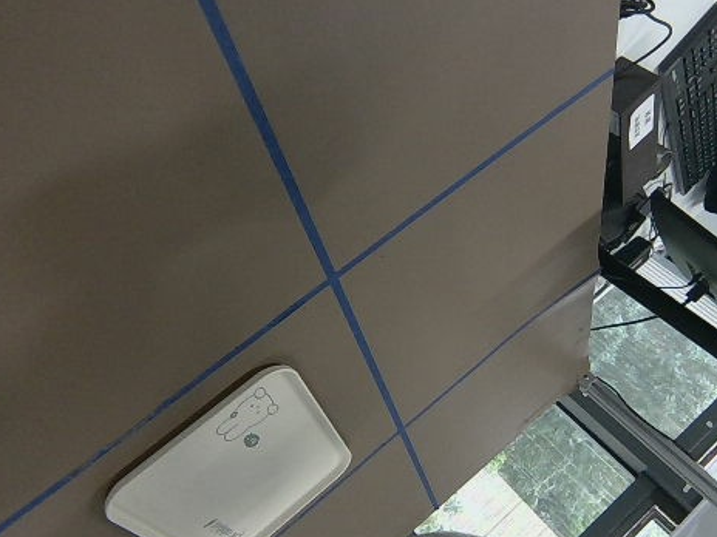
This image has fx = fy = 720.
Input: Please report the distance between the lens and the spot at pixel [28, 286]. No need to be exact.
Output: About 0.50 m from the camera.
Input: Can you tell if the spot at pixel [220, 503] is closer to the camera than the spot at pixel [416, 110]? Reply YES or NO.
Output: NO
Input: depth from camera for the spot at pixel [484, 67]
No need to be exact.
Output: That's 0.65 m.
Input: What is the true 3D distance from the spot at pixel [705, 181] to the spot at pixel [312, 238]? No need to be exact.
Output: Around 1.13 m.
Input: From where this photo was taken, how far away is the spot at pixel [149, 258]? No need to be exact.
Output: Roughly 0.55 m from the viewpoint.
Input: the camera and the spot at pixel [312, 238] less than 1 m apart? Reply YES or NO.
Output: YES
